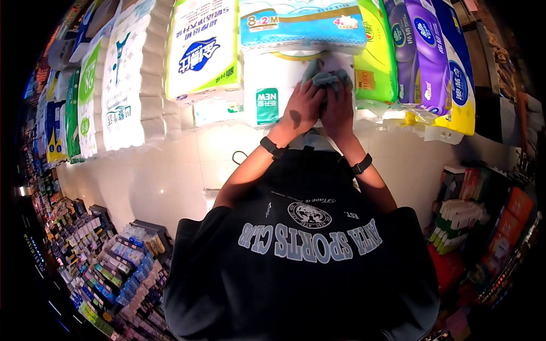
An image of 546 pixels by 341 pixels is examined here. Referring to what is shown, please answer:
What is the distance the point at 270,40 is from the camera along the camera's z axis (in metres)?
0.324

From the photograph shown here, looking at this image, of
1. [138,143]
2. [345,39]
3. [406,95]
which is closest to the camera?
[345,39]

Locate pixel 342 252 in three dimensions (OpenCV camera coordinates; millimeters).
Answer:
(82, 111, 214)

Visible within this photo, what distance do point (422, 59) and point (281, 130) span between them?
43.7 cm

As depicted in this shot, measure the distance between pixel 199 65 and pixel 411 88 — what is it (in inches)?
23.76

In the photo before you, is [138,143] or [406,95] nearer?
[406,95]

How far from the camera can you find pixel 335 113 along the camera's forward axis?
1.323 ft

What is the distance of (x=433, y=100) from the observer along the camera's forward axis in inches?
12.11

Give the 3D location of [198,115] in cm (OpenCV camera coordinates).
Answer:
(-45.1, -30.1, 82.4)

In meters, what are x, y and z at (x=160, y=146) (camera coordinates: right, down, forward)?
(-0.487, -0.101, 0.565)

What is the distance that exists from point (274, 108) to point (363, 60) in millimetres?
314

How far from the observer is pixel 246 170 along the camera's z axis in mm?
401

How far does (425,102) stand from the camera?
1.040 feet

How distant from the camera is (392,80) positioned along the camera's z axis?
0.415 m

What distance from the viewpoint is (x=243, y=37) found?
0.318m

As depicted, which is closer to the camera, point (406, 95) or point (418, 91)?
point (418, 91)

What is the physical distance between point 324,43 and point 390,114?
1.781ft

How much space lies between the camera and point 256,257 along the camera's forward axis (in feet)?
0.682

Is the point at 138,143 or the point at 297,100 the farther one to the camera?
the point at 138,143

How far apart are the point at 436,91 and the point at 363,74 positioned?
0.231 metres

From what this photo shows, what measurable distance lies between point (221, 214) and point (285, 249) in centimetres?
18.3

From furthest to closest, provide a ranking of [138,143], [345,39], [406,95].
[138,143]
[406,95]
[345,39]

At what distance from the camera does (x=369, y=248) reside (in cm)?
23.0
